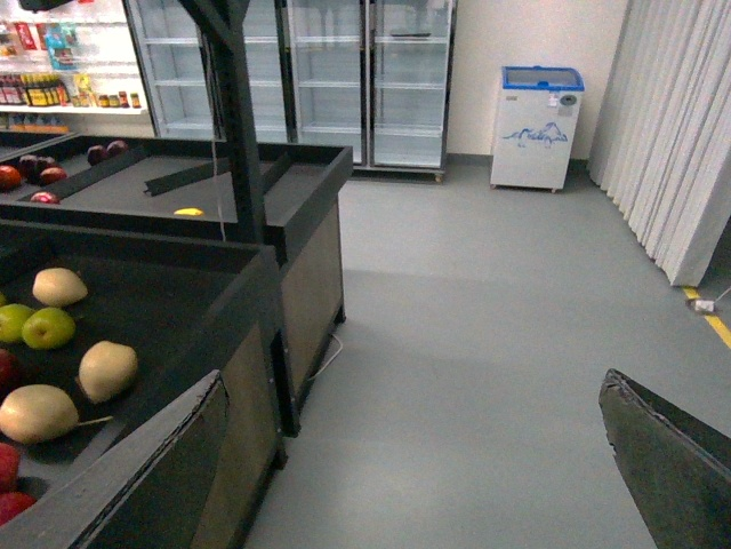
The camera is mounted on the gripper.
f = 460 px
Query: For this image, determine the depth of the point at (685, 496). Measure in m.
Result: About 0.076 metres.
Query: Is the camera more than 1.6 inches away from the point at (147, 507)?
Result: Yep.
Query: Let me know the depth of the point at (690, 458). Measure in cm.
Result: About 7.5 centimetres.
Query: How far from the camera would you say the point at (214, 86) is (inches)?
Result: About 40.9 inches.
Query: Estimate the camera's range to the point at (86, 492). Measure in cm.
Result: About 6.6 centimetres.
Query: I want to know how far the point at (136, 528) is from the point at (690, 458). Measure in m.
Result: About 0.090 metres.
